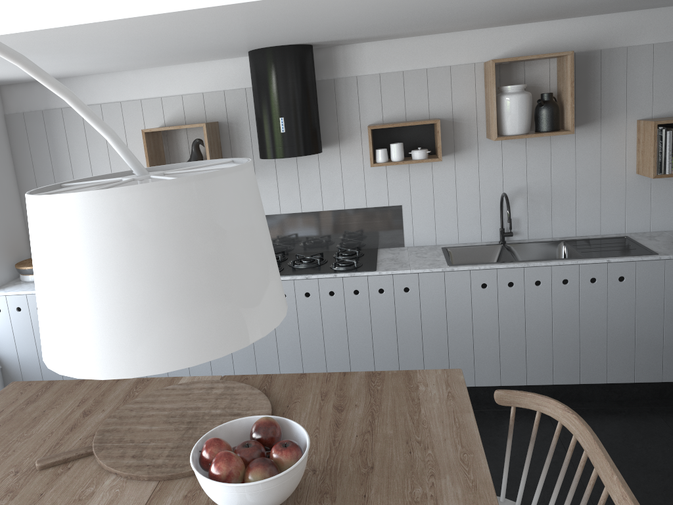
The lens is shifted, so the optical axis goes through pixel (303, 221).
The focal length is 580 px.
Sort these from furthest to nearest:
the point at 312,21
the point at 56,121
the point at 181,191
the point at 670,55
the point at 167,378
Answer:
the point at 56,121
the point at 670,55
the point at 312,21
the point at 167,378
the point at 181,191

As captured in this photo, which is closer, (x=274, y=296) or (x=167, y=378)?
(x=274, y=296)

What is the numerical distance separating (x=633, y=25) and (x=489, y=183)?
4.18 feet

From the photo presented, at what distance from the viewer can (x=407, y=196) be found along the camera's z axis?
13.1ft

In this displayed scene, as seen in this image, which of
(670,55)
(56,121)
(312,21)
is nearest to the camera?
(312,21)

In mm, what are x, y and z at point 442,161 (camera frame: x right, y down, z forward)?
(938, -403, 3904)

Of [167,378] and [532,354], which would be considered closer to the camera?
[167,378]

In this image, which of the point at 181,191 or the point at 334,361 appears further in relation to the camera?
the point at 334,361

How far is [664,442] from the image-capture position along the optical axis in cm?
306

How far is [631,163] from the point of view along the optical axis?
3.74 metres

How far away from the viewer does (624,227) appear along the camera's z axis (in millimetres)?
3825

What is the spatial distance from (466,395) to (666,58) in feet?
9.24

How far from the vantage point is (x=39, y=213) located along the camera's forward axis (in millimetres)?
913

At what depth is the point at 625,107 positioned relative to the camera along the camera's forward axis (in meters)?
3.68

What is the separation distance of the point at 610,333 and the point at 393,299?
4.19ft

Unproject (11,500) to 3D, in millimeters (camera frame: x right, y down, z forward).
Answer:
(-836, 803, 1670)

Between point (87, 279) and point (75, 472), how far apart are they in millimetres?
1185

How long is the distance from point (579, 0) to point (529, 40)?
839 millimetres

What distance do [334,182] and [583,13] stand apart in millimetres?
1830

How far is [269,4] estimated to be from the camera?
6.95ft

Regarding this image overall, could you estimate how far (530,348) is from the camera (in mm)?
3498

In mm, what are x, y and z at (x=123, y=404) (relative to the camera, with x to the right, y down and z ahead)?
(-669, 687, 2177)

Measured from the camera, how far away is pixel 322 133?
3979 millimetres
